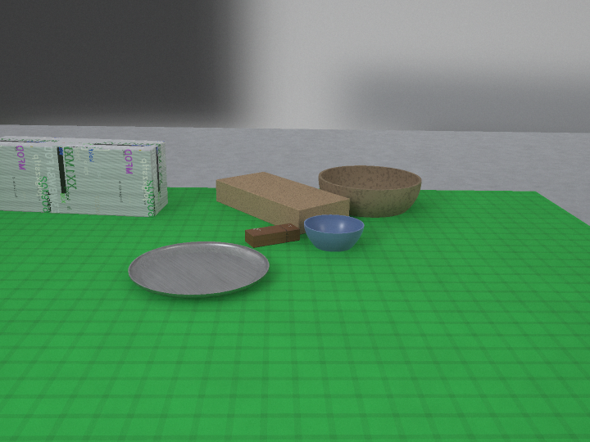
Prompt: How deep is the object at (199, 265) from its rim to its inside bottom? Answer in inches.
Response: 0.3 inches

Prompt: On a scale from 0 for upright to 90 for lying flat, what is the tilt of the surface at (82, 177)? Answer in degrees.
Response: 0°

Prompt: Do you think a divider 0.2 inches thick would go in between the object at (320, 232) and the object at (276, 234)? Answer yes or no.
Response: yes

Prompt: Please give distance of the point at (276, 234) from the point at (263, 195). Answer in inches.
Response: 3.9 inches

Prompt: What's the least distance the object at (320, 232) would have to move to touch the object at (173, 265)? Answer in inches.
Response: 2.6 inches

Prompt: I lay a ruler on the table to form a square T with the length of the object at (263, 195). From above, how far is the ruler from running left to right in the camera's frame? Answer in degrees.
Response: 40°

